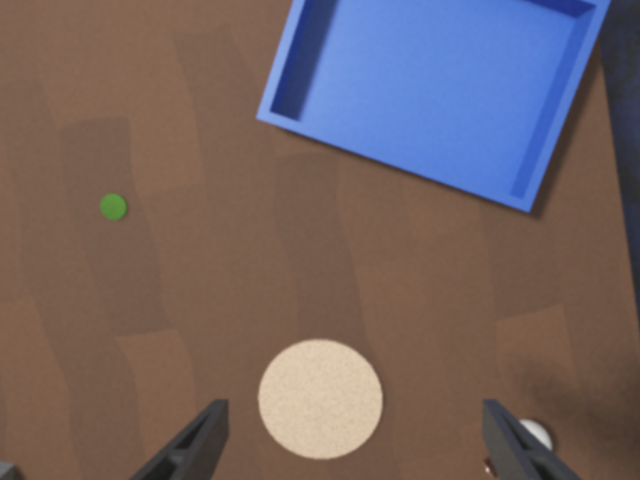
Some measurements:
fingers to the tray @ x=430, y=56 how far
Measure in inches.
About 12.2 inches.

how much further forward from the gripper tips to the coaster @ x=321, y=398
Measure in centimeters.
About 27.1 centimeters.

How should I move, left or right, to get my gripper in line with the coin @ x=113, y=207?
Left.

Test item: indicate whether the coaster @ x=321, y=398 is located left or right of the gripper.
Left.

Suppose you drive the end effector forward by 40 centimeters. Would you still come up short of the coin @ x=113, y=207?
No.

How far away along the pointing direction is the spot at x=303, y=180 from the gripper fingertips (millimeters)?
About 274 millimeters.

